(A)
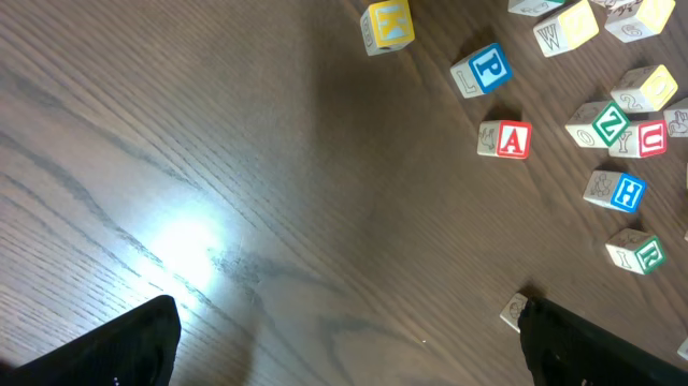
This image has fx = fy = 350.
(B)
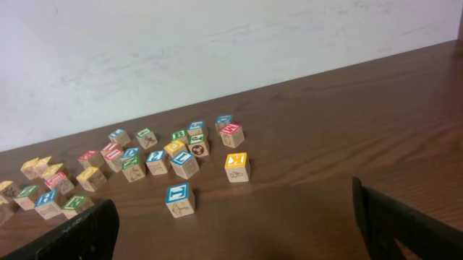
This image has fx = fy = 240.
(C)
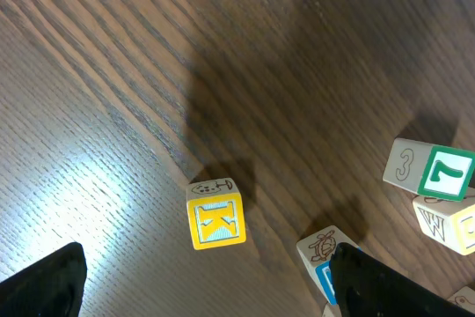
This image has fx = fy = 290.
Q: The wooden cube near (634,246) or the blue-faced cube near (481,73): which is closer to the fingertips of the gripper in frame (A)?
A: blue-faced cube
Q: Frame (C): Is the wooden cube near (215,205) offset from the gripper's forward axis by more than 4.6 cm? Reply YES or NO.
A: NO.
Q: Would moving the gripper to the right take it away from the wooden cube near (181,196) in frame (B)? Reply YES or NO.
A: YES.
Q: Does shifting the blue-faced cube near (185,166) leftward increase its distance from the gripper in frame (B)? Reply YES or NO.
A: YES.
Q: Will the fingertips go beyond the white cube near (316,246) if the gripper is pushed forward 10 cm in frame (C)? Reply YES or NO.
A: YES.
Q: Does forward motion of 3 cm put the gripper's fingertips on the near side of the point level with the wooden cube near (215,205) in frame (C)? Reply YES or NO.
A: YES.
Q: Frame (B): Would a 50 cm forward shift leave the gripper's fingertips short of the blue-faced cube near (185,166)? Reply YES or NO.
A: NO.
